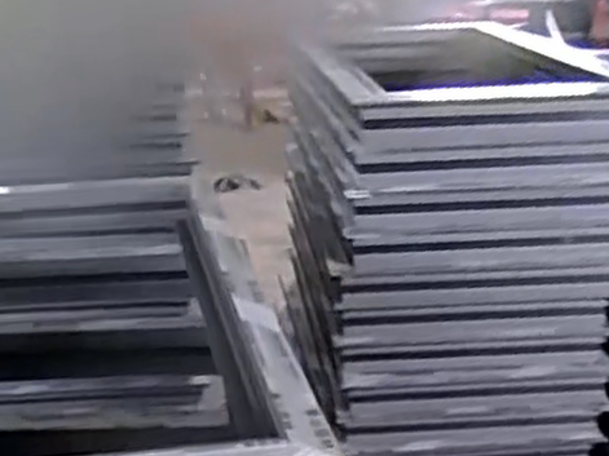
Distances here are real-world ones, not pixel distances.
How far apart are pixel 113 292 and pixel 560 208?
2.778 ft

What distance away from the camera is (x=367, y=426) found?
196.7 centimetres

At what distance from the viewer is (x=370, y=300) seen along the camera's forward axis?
1.958 metres

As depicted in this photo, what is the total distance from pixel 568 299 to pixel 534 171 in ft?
0.863

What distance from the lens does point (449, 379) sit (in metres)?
1.935

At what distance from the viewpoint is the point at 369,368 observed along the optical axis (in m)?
1.962

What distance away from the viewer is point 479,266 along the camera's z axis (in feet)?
6.137

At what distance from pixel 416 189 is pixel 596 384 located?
1.719ft

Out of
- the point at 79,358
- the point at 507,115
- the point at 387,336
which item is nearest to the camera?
the point at 79,358

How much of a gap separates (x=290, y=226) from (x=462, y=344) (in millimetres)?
456

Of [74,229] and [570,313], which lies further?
[570,313]

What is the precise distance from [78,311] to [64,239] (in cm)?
13.2

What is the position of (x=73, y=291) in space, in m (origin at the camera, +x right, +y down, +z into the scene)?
(-0.386, 0.106, 1.508)

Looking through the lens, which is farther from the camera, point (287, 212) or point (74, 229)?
point (287, 212)

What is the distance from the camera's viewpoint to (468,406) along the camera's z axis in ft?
6.353

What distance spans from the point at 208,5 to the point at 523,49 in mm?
832

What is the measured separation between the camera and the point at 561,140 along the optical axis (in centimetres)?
170.9

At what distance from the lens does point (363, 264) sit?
1.954 meters

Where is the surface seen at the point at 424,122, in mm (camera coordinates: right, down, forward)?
(241, -213, 1888)

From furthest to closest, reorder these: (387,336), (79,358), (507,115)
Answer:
1. (387,336)
2. (507,115)
3. (79,358)

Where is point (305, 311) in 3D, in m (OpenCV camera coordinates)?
(0.002, 0.184, 2.002)

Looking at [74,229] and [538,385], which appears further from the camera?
[538,385]

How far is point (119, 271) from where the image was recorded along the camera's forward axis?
1.556 metres
